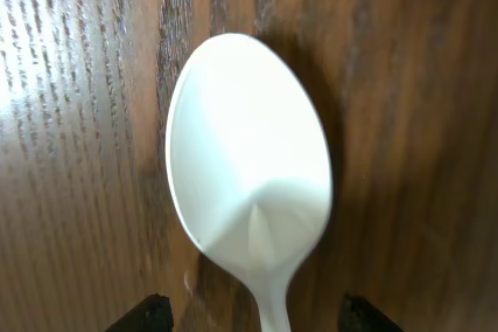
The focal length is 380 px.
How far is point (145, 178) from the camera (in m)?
0.101
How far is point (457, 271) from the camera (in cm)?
11.5
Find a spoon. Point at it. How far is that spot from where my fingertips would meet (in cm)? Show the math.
Where the fingertips would meet: at (247, 316), depth ≈ 9.5 cm
Spoon: at (246, 152), depth ≈ 8.9 cm
Ahead = object depth - fingertip depth = 8.9 - 9.5 = -0.6 cm
Right of the fingertips ≈ 0.0 cm
Down from the fingertips ≈ -4.1 cm
Straight-line distance = √(ahead² + right² + down²) = √((-0.6)² + 0.0² + (-4.1)²) = 4.1 cm
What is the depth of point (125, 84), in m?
0.091
